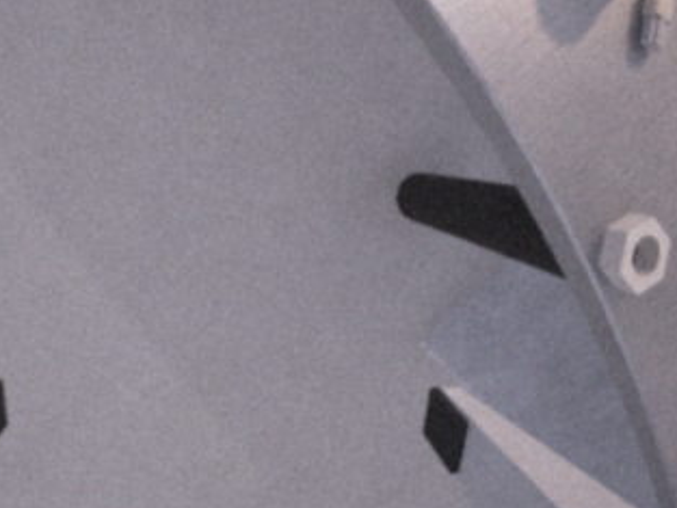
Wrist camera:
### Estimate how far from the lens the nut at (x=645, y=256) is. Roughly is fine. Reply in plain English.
Its depth is about 26 cm.

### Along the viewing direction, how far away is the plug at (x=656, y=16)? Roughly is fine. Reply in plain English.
About 23 cm from the camera.

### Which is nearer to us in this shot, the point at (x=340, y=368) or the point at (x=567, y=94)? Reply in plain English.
It looks like the point at (x=567, y=94) is nearer.

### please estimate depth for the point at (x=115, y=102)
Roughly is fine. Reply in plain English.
Somewhere near 85 cm.

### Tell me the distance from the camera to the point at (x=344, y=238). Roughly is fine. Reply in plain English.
It's roughly 99 cm from the lens.

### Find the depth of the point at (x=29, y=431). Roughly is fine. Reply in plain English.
I'd say 93 cm.

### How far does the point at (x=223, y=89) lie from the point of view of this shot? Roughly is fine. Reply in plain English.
Estimated at 89 cm.

